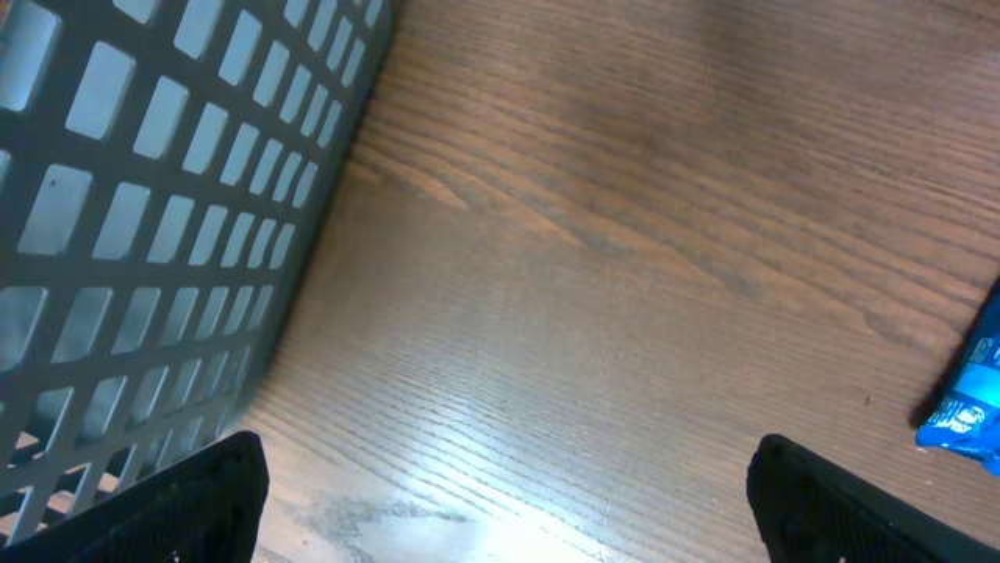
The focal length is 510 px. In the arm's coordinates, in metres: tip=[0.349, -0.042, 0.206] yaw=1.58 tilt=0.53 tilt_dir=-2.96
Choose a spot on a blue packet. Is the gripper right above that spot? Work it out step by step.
Blue packet: pixel (960, 429)
Going straight down, the gripper lands at: (537, 360)
Error right in the image ≈ 0.224 m
Error up in the image ≈ -0.030 m
Image right, in the arm's axes = (cos(yaw), sin(yaw)) = (cos(1.58), sin(1.58)) = (-0.009, 1.000)
Image up, in the arm's axes = (-sin(yaw), cos(yaw)) = (-1.000, -0.009)
Move = error right · image right + error up · image up = 0.224 · (-0.009, 1.000) + (-0.030) · (-1.000, -0.009) = (0.028, 0.224) m
New position = tip + move = (0.349, -0.042) + (0.028, 0.224) = (0.377, 0.182) m
Length of the move = √(0.028² + 0.224²) = 0.226 m
Lined up (within 0.02 m)? 0.226 ≥ 0.02, so no
